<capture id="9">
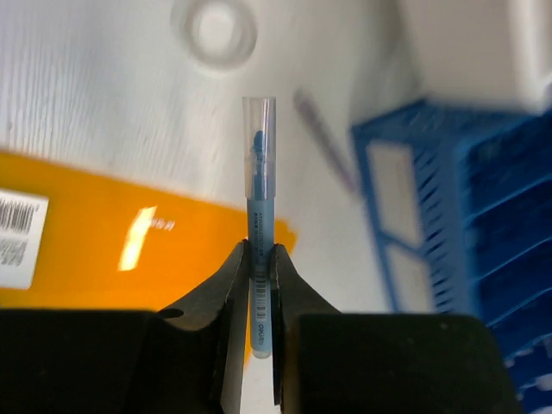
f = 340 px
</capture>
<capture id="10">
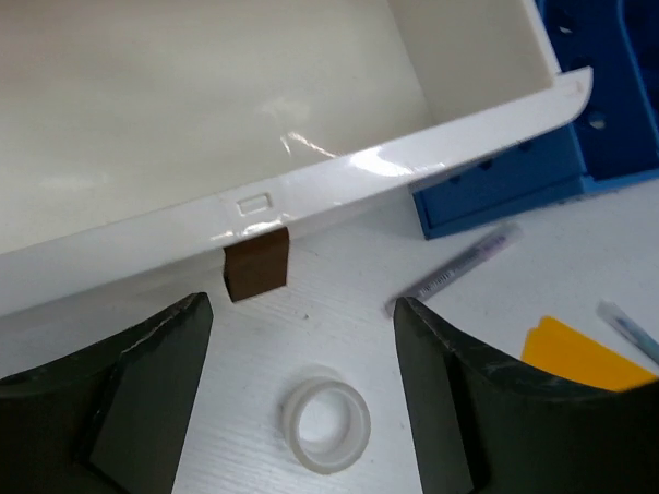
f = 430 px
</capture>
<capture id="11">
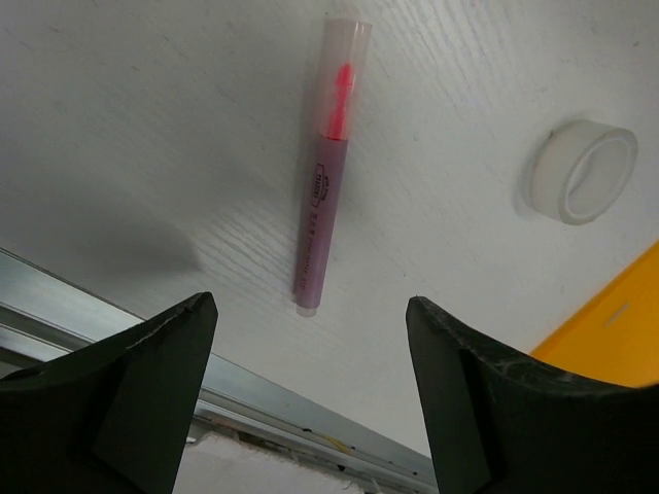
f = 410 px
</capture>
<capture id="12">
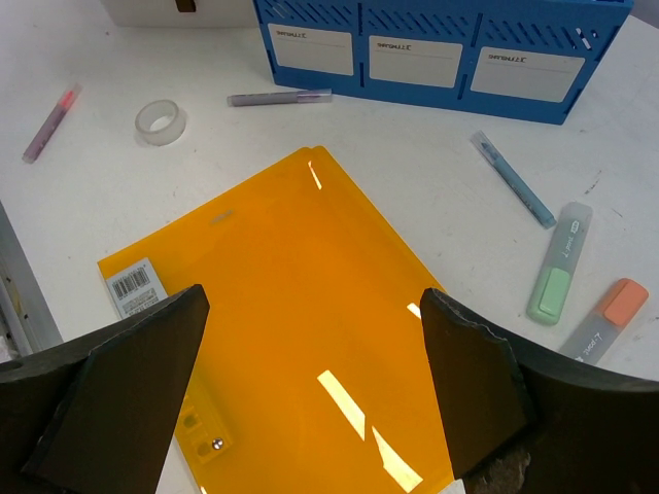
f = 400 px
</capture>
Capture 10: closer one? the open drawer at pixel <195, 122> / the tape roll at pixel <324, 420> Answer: open drawer
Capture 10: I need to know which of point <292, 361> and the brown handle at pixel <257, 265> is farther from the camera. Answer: point <292, 361>
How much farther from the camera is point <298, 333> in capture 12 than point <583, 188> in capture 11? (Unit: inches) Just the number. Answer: 4.6
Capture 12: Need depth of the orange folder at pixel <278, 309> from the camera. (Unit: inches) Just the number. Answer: 13.7
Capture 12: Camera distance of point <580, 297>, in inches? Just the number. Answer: 13.1
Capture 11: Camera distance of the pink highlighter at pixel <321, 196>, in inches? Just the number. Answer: 6.2
